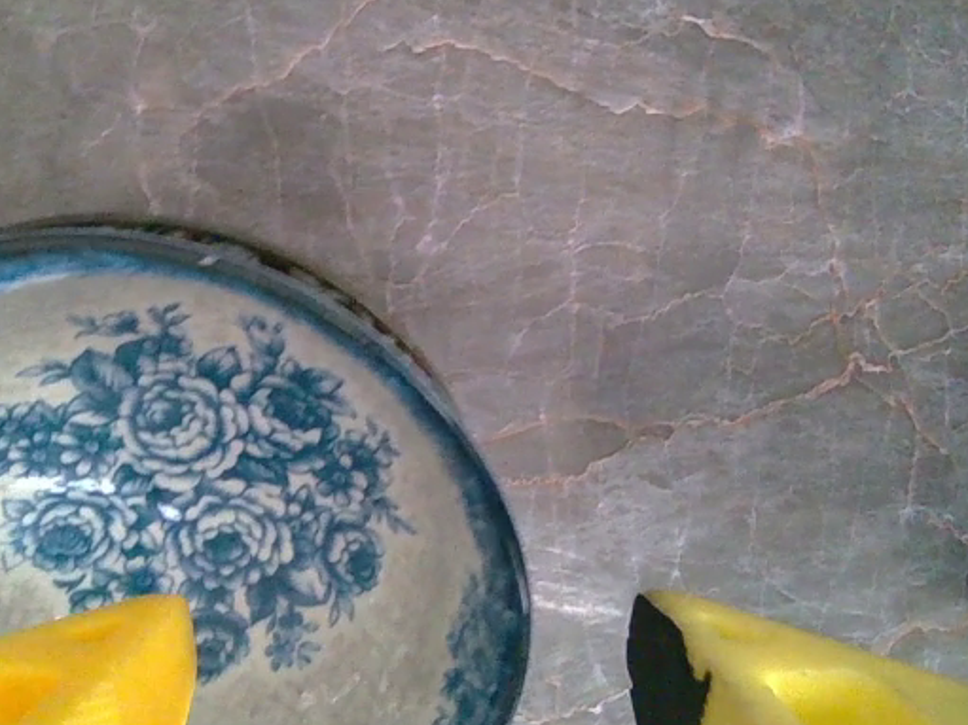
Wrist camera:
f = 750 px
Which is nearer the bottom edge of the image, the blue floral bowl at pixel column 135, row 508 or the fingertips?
The fingertips are closer to the bottom edge than the blue floral bowl at pixel column 135, row 508.
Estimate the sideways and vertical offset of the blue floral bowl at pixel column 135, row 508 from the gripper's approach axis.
Move the gripper 0.055 m left and 0.022 m down.
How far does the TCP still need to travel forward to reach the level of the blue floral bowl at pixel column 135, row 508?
About 0.054 m, forward only.
